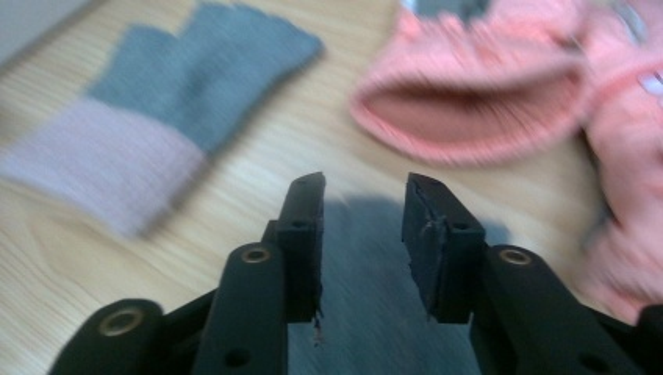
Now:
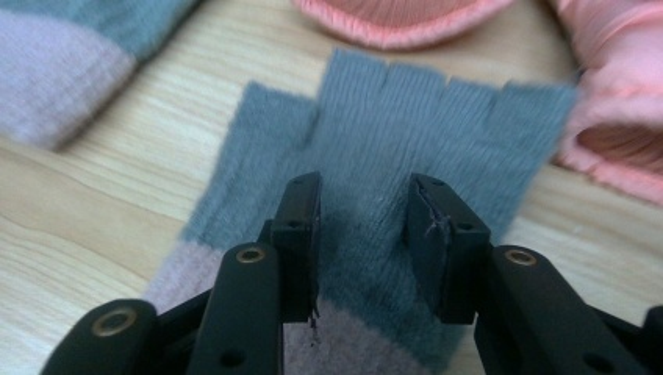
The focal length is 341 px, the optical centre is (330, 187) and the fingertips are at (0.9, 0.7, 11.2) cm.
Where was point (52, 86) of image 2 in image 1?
[140, 183]
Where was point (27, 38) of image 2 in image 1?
[121, 134]
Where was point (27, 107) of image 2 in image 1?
[120, 203]
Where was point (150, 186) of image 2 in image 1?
[211, 276]
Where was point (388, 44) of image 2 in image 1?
[433, 158]
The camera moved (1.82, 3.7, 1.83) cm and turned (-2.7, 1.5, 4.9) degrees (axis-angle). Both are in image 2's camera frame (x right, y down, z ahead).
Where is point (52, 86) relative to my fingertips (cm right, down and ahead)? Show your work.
In image 1: (140, 183)
Lens distortion: small
With the camera's turn undone = (140, 183) rotated by (2.7, -1.5, -4.9) degrees = (128, 184)
Shift in y = 184 - 86 = 98 px
Pixels from centre = 184 - 187 = -3 px
Depth = (focal length · move down - pixels from centre · move ahead) / shift = (341 · 3.7 - (-3) · 1.83) / 98 = (1261.7 - (-5.49)) / 98 = 1267.19 / 98 = 12.9 cm
Right of the camera = (x - centre x) · depth / focal length = (52 - 330) · 12.9 / 341 = -10.5 cm
Down from the camera = (y - centre y) · depth / focal length = (86 - 187) · 12.9 / 341 = -3.8 cm
Offset = (right, down, depth) - fingertips = (-10.5, -3.8, 12.9) - (0.9, 0.7, 11.2) = (-11.4, -4.5, 1.7) cm
Would the fingertips close on that exact spot? no
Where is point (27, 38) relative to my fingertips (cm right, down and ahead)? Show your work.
In image 1: (121, 134)
Lens distortion: small
With the camera's turn undone = (121, 134) rotated by (2.7, -1.5, -4.9) degrees = (102, 135)
Shift in y = 135 - 38 = 97 px
Pixels from centre = 135 - 187 = -52 px
Depth = (focal length · move down - pixels from centre · move ahead) / shift = (341 · 3.7 - (-52) · 1.83) / 97 = (1261.7 - (-95.16)) / 97 = 1356.86 / 97 = 14.0 cm
Right of the camera ≈ -12.6 cm
Down from the camera ≈ -6.2 cm
Offset = (right, down, depth) - fingertips = (-12.6, -6.2, 14.0) - (0.9, 0.7, 11.2) = (-13.5, -6.9, 2.8) cm
Would the fingertips close on that exact spot? no
